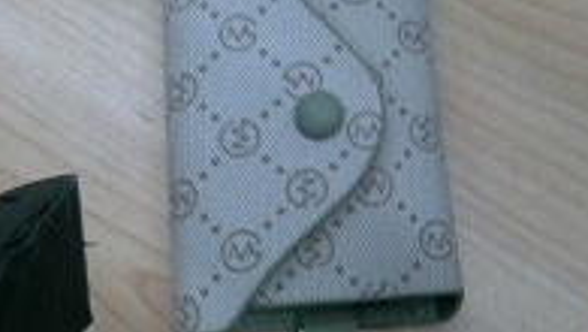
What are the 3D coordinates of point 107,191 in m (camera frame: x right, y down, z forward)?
(-0.045, 0.006, 0.159)

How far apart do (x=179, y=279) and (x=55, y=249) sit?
0.167 ft

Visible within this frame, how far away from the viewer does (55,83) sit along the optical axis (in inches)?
6.51

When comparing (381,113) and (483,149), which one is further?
(483,149)

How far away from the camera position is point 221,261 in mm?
133

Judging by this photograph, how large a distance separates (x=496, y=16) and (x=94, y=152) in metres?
0.111

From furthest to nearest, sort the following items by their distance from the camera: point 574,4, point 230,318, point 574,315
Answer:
point 574,4, point 574,315, point 230,318

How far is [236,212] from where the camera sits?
0.443 feet

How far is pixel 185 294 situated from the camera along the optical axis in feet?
0.438

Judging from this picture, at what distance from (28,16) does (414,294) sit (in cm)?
11.9

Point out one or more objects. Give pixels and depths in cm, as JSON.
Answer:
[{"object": "grey key pouch", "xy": [306, 107], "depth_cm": 14.0}]

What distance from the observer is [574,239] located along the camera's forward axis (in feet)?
0.531

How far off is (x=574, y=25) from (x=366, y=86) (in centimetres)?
7.3

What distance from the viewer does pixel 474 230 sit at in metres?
0.161

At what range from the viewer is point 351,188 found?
0.447 ft

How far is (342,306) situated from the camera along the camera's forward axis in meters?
0.147

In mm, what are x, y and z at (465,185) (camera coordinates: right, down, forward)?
(43, 5, 164)
